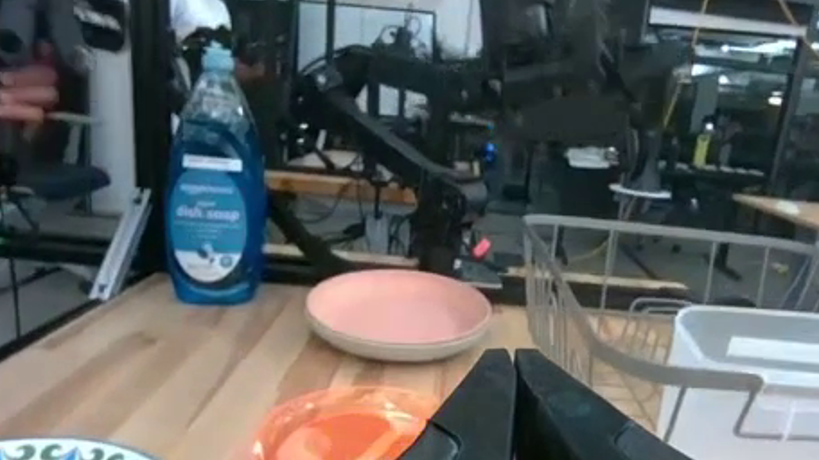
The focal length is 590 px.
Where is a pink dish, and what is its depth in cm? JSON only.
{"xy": [394, 315], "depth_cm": 66.8}
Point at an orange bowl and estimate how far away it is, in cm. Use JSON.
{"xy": [334, 435], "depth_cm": 43.3}
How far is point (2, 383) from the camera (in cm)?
45.1
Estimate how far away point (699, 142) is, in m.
4.122
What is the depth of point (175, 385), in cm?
47.8
